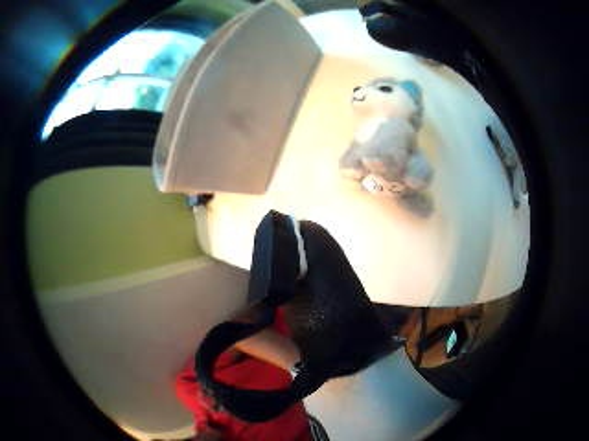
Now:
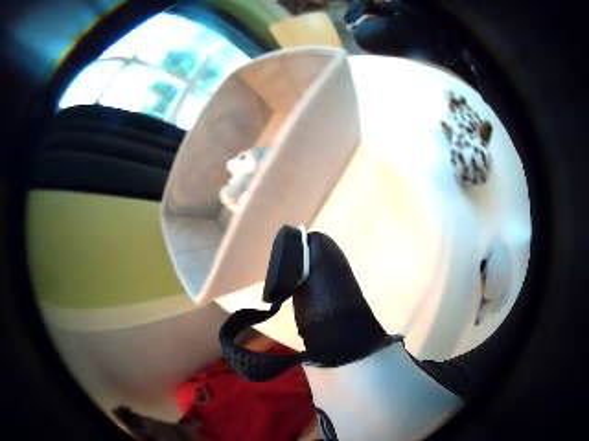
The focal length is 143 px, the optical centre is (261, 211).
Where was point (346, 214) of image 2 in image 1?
[326, 110]
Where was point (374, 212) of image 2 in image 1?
[352, 97]
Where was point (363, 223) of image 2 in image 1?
[346, 110]
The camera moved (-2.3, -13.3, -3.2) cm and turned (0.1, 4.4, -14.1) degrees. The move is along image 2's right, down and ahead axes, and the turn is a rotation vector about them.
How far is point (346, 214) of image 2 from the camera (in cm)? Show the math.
Same point in image 1: (326, 110)
Lens distortion: too large to triangulate
Depth by eye: about 21.8 cm
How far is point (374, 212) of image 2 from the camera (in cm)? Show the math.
Same point in image 1: (352, 97)
Lens distortion: too large to triangulate
Depth by eye: about 19.2 cm
